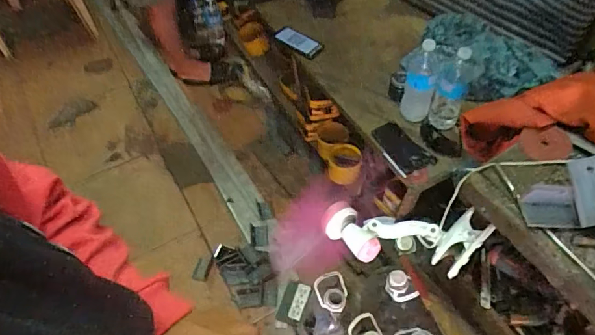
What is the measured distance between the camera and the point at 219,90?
167.5 centimetres

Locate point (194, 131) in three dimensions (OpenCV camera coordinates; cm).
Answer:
(-38.9, -13.9, 166.6)

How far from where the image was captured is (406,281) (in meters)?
0.985

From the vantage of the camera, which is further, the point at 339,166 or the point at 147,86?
the point at 147,86

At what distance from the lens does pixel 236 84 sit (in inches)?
66.67

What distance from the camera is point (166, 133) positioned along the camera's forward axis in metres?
1.675

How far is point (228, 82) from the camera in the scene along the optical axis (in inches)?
66.04

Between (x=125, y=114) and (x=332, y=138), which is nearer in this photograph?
(x=332, y=138)

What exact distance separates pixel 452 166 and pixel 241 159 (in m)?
0.825

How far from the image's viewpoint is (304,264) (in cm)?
141.7

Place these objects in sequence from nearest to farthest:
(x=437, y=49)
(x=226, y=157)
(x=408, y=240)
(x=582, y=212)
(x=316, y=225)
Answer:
(x=582, y=212), (x=408, y=240), (x=437, y=49), (x=316, y=225), (x=226, y=157)

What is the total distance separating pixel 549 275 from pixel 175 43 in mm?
1527

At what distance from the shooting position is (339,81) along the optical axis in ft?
4.265

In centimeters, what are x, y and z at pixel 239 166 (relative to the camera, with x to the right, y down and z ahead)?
(-21.5, -0.5, 161.9)

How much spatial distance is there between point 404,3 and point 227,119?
77.1cm

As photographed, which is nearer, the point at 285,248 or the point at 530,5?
the point at 530,5

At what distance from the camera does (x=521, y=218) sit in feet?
2.191

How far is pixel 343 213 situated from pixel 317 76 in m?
0.667

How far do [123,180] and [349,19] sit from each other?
1.014 m

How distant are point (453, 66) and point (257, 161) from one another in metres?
0.817

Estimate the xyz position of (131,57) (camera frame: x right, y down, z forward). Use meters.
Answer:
(-0.686, -0.456, 1.835)

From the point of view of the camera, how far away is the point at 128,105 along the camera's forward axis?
1.742 metres

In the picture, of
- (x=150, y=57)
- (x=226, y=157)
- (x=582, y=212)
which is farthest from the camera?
(x=150, y=57)
